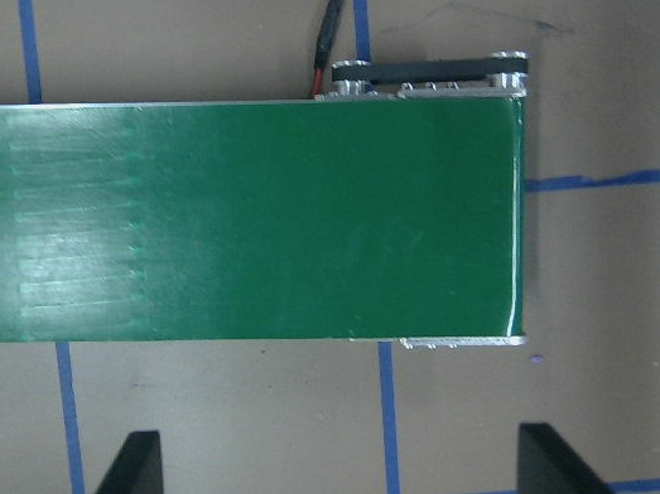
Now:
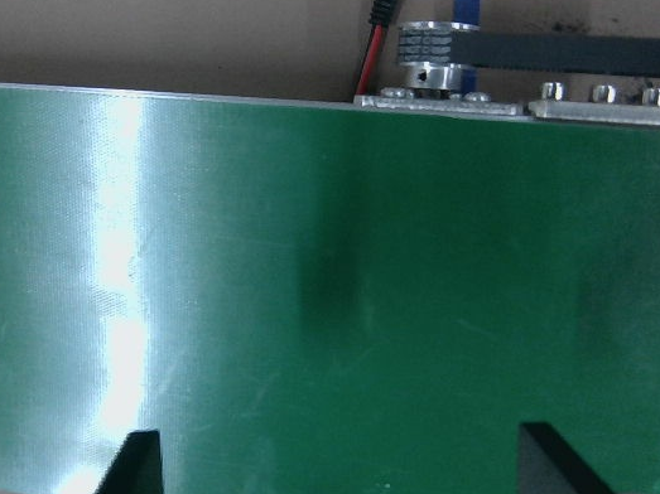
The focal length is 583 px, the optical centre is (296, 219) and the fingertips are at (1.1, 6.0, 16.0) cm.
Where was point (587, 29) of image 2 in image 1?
[426, 60]
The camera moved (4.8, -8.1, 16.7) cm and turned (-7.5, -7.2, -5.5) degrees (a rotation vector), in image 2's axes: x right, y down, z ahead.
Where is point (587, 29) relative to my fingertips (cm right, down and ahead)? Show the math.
In image 1: (426, 60)
Lens distortion: small
Corrected for the turn = (426, 60) rotated by (7.5, 7.2, 5.5) degrees = (534, -15)
Parallax in x = 534 − 587 = -53 px
Pixels from centre = 534 − 296 = 238 px
Depth = (focal length × move right − pixels from centre × move ahead) ÷ parallax = (583 × 4.8 − 238 × 16.7) ÷ (-53) = (2798.4 − 3974.6) ÷ (-53) = -1176.2 ÷ (-53) = 22.2 cm
Right of the camera = (x − centre x) × depth ÷ focal length = (587 − 296) × 22.2 ÷ 583 = 11.1 cm
Down from the camera = (y − centre y) × depth ÷ focal length = (29 − 219) × 22.2 ÷ 583 = -7.2 cm
Offset = (right, down, depth) − fingertips = (11.1, -7.2, 22.2) − (1.1, 6.0, 16.0) = (10.0, -13.2, 6.2) cm
If I closed now, would that point be between the fingertips? no
